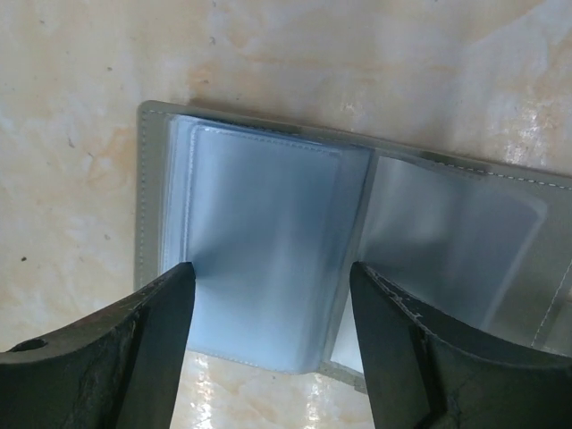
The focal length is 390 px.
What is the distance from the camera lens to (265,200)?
0.451 feet

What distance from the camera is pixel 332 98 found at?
13.7 cm

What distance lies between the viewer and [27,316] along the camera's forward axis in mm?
218

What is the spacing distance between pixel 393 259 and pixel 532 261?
0.05 meters

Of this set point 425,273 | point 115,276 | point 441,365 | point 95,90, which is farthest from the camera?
point 115,276

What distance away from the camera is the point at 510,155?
0.415 feet

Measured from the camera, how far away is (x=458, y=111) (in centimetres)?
12.7

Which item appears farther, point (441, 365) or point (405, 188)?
point (405, 188)

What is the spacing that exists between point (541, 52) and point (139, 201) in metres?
0.16

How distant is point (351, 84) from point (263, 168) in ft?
0.14

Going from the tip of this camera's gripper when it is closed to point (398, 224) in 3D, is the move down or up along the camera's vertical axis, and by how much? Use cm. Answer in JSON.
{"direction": "up", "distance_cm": 1.8}

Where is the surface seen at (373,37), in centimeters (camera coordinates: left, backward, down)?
(-2.9, -12.8, -5.9)

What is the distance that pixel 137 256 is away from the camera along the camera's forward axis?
7.17 inches

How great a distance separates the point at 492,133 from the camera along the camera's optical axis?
0.13 m

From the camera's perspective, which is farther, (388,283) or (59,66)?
(59,66)

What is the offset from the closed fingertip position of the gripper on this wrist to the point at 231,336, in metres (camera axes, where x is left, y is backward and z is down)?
(0.017, -0.009, 0.029)

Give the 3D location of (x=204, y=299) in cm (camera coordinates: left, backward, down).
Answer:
(3.3, -15.5, 3.4)

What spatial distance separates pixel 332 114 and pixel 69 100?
0.381ft

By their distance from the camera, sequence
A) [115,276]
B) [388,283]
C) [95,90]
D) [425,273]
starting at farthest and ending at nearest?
[115,276], [95,90], [425,273], [388,283]

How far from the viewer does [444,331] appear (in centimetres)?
8.4

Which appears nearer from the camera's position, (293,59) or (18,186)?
(293,59)

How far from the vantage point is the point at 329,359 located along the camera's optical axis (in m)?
0.17

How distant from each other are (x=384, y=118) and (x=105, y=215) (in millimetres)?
132

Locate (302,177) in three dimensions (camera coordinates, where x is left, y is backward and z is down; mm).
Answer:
(-6, -133, -13)

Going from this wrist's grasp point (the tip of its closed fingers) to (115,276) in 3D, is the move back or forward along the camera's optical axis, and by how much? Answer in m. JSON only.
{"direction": "forward", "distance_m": 0.041}

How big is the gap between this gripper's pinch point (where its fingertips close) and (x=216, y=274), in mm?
22

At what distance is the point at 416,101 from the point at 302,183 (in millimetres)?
47
